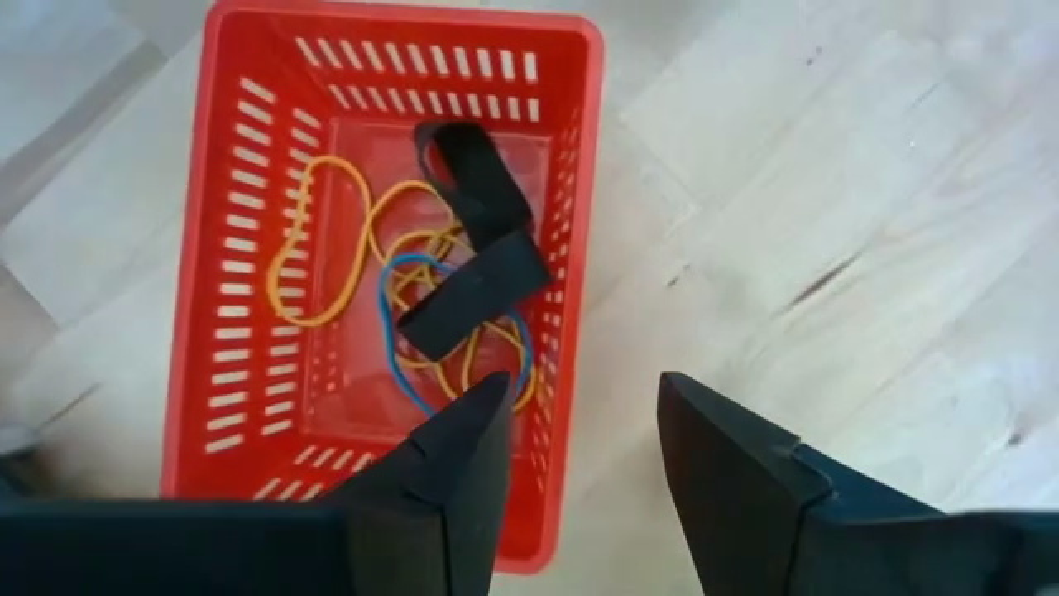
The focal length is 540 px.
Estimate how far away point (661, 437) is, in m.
0.102
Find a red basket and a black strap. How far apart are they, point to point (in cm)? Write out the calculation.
Red basket: at (325, 75), depth ≈ 17.8 cm
Black strap: at (502, 275), depth ≈ 16.6 cm
Difference across the image ≈ 9.1 cm
Depth difference = 17.8 - 16.6 = 1.2 cm
Straight-line distance = √(difference across the image² + depth difference²) = √(9.1² + 1.2²) = 9.2 cm
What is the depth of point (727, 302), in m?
0.199
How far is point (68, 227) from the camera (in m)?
0.215
